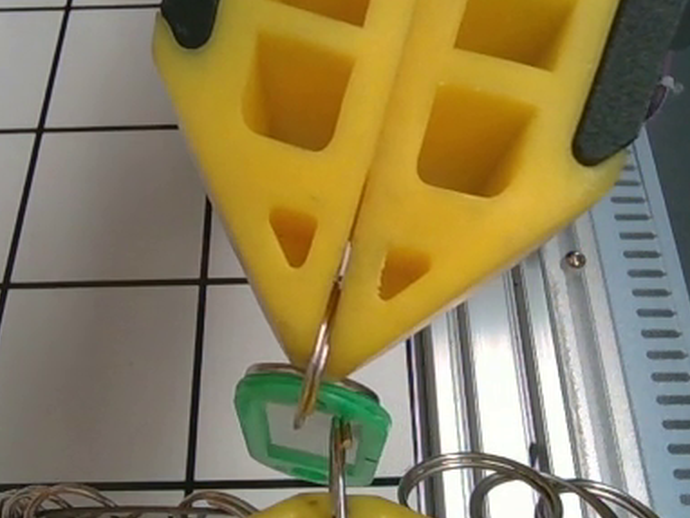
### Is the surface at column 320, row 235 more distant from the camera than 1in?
yes

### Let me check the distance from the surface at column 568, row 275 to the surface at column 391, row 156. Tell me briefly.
approx 11.9in

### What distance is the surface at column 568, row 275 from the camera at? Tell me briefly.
I'd estimate 14.1in.

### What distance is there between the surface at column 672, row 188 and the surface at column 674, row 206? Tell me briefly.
Close to 0.5in.

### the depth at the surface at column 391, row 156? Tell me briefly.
It's about 3.0in away.

